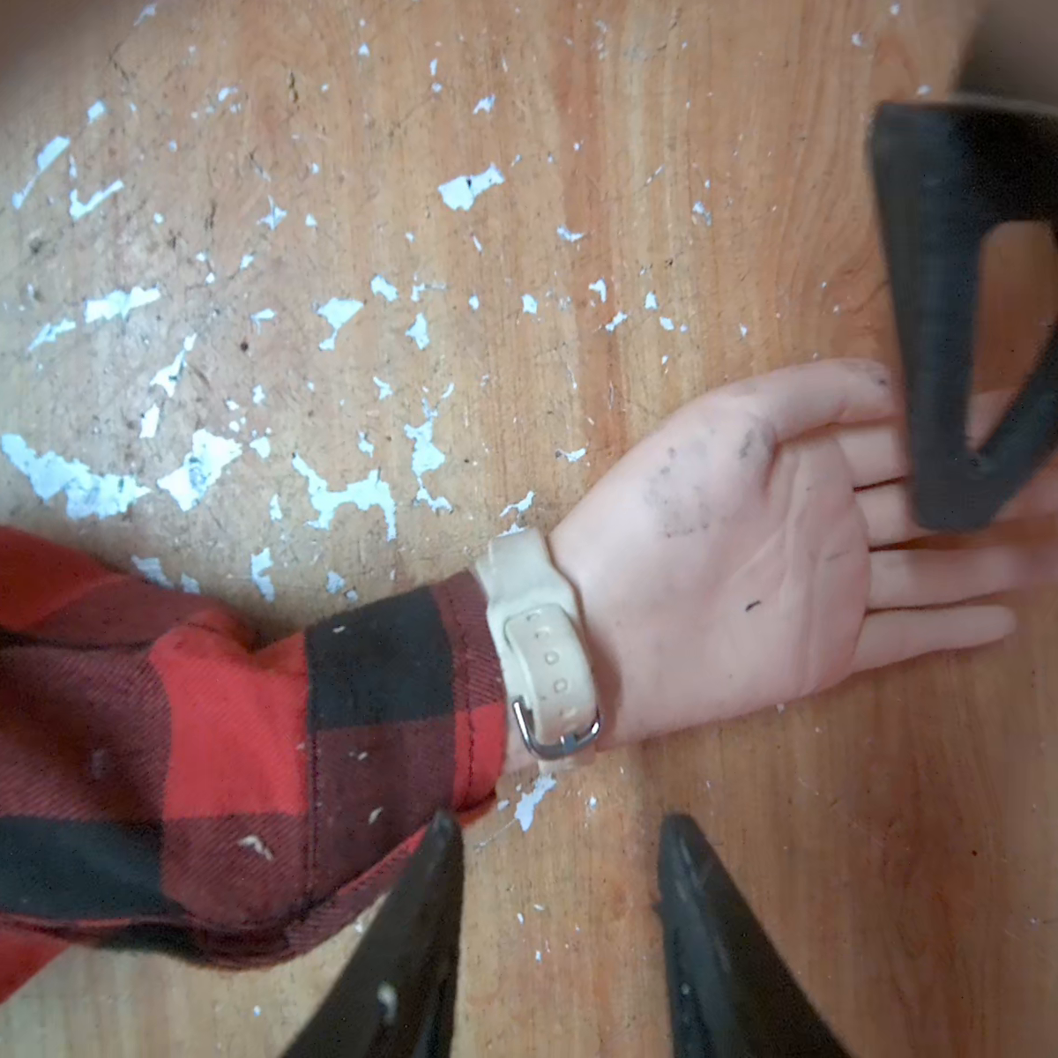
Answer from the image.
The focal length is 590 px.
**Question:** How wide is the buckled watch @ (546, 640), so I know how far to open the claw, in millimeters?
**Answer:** 20 millimeters

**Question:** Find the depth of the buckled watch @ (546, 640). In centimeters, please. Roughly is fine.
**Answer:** 14 centimeters

